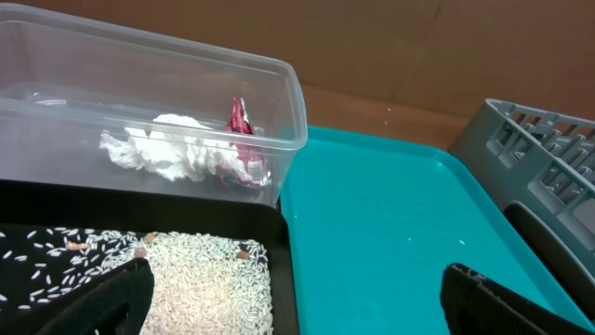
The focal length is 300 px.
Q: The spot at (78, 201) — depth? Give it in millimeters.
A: The spot at (78, 201) sits about 237 mm away.
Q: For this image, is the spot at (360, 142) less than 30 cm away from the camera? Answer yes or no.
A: No
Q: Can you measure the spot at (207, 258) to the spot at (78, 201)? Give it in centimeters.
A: My estimate is 11.1 cm.
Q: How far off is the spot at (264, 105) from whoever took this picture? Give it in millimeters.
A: The depth is 400 mm.
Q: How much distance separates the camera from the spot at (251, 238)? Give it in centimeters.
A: Somewhere near 28.3 cm.
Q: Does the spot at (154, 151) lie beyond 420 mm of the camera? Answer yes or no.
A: No
